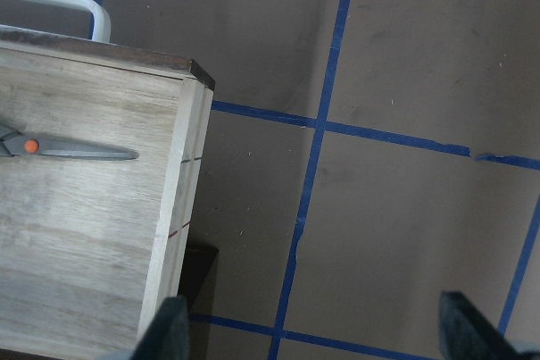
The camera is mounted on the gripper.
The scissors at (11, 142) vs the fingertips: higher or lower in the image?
Higher
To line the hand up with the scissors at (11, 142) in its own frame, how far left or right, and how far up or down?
22.4 cm left, then 4.8 cm up
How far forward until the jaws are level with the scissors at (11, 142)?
About 16.7 cm
